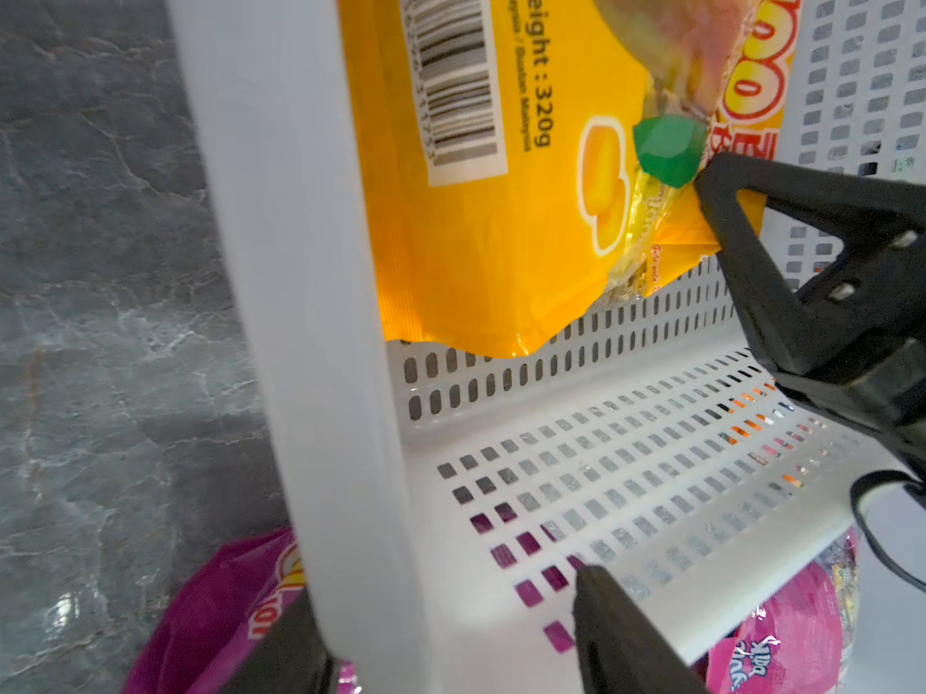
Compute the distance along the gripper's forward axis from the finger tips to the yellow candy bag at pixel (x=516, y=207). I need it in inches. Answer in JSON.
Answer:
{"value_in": 1.4}
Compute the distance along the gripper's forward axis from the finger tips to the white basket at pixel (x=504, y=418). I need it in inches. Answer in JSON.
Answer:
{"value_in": 3.6}
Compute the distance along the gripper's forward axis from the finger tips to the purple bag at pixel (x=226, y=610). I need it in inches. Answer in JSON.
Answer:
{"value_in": 0.7}
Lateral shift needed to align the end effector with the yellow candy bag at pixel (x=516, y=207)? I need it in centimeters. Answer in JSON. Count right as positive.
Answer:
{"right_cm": 1.4}
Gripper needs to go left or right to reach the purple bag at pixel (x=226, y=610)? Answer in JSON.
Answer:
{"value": "left"}
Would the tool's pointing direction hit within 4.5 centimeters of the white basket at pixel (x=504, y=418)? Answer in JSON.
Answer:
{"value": true}
